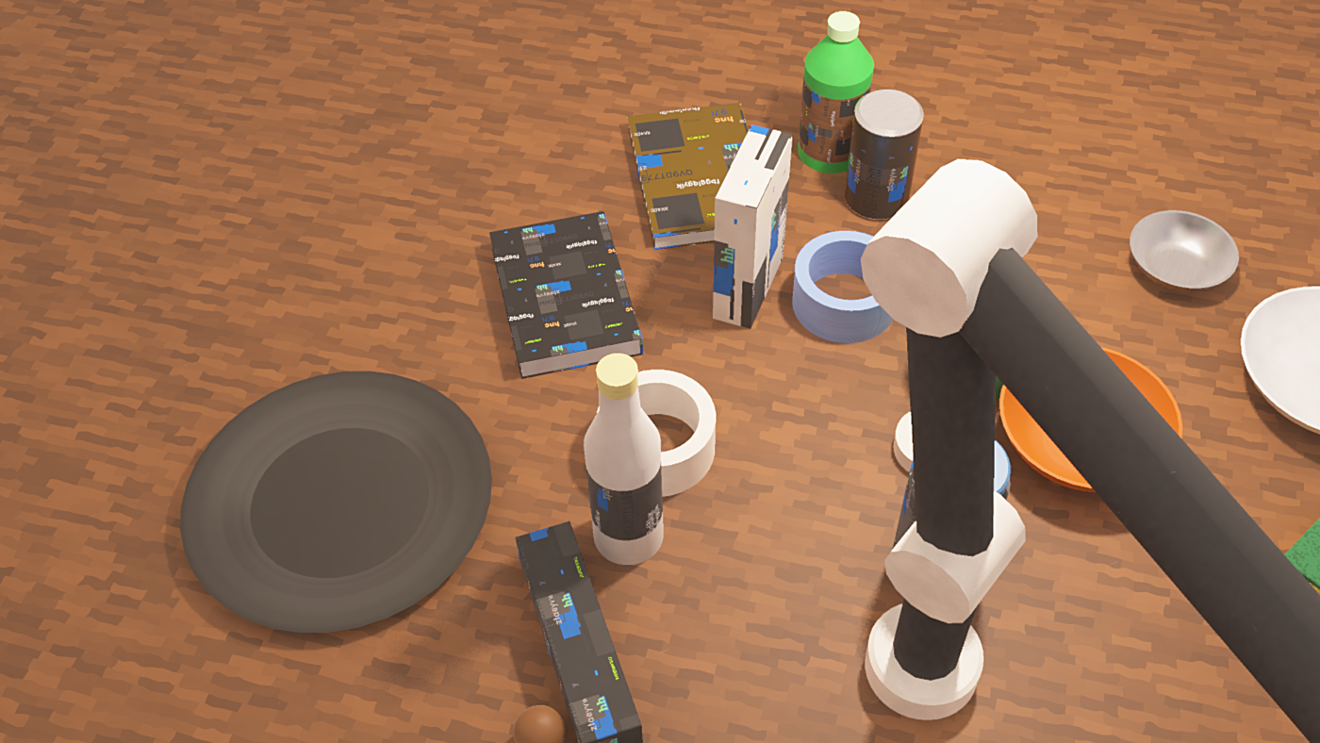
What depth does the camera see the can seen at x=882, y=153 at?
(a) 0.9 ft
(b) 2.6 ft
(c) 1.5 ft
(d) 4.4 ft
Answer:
d
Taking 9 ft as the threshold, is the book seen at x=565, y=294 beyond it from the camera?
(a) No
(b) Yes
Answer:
a
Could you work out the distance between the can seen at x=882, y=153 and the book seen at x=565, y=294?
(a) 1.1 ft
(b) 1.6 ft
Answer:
a
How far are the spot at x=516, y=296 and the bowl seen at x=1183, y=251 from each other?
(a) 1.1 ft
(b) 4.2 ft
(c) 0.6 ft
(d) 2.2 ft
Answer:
d
